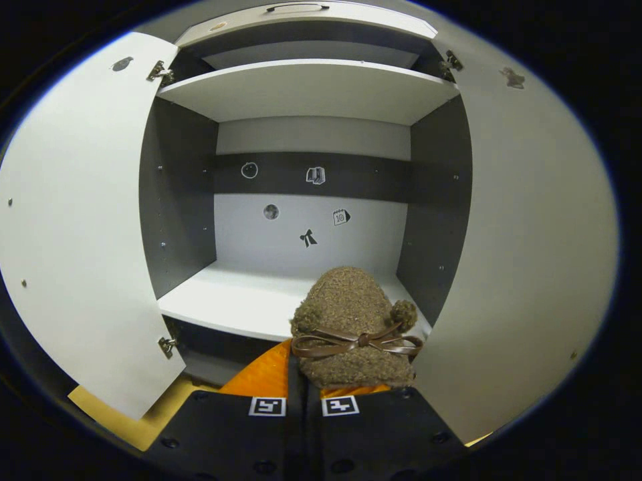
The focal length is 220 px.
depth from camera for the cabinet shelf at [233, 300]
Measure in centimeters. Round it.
It's roughly 35 centimeters from the lens.
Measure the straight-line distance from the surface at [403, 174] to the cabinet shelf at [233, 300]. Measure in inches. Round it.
It comes to 19 inches.
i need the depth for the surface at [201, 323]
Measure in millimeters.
Somewhere near 274 millimeters.
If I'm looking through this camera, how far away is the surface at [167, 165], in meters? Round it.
0.30 meters or so.
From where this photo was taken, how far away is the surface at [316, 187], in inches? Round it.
Looks like 19 inches.
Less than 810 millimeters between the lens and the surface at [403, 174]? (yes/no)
yes
